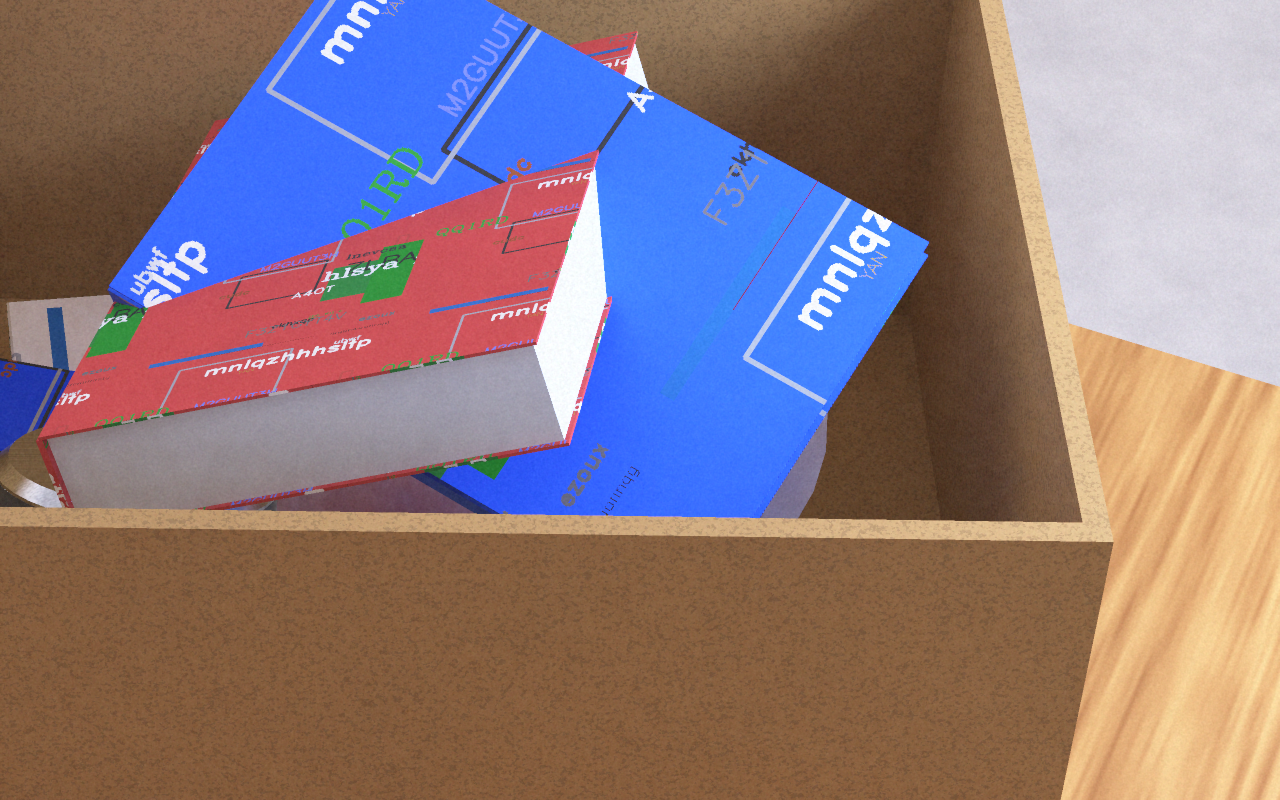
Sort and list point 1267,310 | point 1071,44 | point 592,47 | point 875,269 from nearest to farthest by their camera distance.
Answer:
point 875,269, point 592,47, point 1267,310, point 1071,44

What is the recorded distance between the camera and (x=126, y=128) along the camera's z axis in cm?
122.5

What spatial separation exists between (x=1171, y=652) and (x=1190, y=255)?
1.239 m

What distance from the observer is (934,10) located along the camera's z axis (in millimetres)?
1207

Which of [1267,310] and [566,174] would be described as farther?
[1267,310]

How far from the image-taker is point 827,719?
1.009 metres

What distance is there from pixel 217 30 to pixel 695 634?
0.326 metres

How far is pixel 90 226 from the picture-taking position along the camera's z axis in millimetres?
1252

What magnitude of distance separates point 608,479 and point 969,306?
175mm

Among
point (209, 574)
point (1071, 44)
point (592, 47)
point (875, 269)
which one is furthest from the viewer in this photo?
point (1071, 44)

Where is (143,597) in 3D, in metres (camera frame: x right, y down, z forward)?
(-0.134, 0.053, 0.965)

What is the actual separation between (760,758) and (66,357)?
1.019 ft

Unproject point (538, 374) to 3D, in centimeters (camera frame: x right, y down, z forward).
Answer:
(-2.8, -0.7, 98.1)

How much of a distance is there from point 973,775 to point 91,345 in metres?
0.287

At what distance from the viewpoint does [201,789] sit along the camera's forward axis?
1.017 m

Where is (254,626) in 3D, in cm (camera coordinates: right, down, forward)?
(-10.5, 6.2, 97.4)

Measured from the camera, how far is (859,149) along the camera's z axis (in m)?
1.245

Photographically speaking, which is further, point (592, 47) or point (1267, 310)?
point (1267, 310)

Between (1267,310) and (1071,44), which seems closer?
(1267,310)

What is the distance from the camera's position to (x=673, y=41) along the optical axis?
121.1 centimetres

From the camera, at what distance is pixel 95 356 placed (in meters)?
1.049

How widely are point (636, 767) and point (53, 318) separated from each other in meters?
0.306

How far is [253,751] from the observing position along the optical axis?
3.304ft
